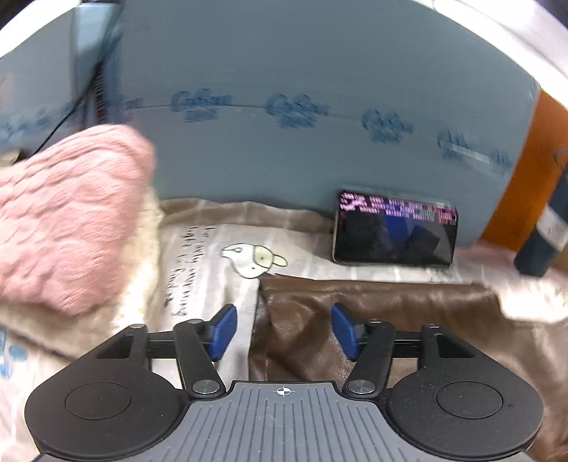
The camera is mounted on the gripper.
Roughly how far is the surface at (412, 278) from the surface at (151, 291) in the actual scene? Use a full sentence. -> A straight line from the surface at (412, 278) to the surface at (151, 291) would be 0.243 m long.
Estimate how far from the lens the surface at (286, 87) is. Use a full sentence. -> In camera coordinates, the surface at (286, 87) has a depth of 0.207 m.
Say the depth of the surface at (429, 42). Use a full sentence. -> Seen from the camera, the surface at (429, 42) lies at a depth of 0.169 m.
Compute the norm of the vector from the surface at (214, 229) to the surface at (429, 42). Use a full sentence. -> The straight-line distance between the surface at (214, 229) and the surface at (429, 42) is 0.283 m.
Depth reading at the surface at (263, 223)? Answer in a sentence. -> The distance from the camera to the surface at (263, 223) comes out to 0.267 m.
